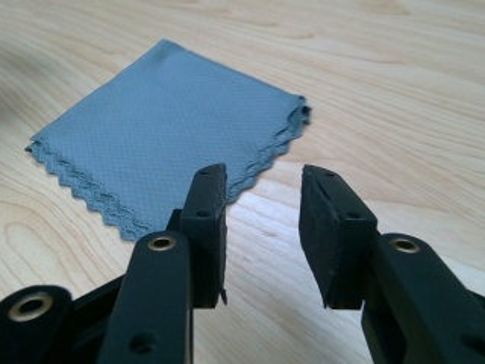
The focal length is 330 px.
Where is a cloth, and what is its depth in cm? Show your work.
Location: (182, 116)
Edge pixels: (86, 203), (253, 79)
Apparent span = √((253 - 86)² + (203 - 79)²) = 208 px
True span ≈ 12.5 cm
Depth = focal length × true span / apparent span = 330 × 12.5 / 208 = 19.8 cm
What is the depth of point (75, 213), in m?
0.167
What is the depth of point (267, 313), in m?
0.128
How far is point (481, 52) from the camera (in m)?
0.212
